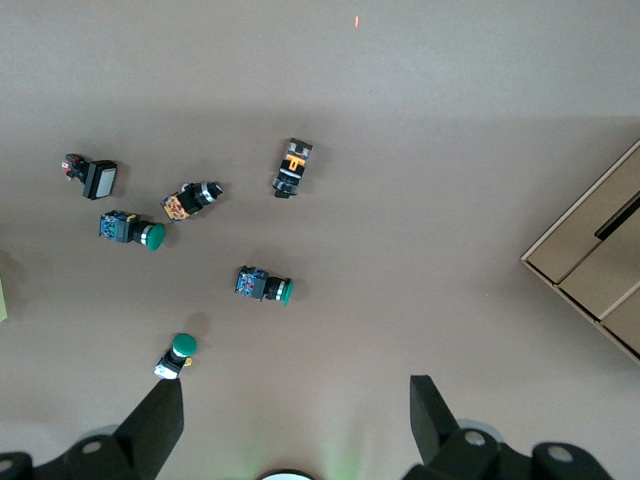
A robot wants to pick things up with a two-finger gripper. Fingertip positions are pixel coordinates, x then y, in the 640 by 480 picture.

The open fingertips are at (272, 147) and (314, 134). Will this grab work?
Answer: No

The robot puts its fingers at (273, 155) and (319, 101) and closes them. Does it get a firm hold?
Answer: No

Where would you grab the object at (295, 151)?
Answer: [[274, 163], [310, 175]]

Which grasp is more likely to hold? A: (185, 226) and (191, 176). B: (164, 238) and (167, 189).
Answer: A

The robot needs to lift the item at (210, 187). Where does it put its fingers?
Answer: [[180, 178], [208, 214]]

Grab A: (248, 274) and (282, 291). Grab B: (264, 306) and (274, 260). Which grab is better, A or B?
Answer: B

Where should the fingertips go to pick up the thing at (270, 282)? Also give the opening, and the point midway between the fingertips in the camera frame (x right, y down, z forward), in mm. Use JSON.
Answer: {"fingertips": [[263, 257], [266, 304]], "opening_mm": 76, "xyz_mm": [-84, 58, 569]}

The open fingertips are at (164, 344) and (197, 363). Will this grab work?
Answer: Yes

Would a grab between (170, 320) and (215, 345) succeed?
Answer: No

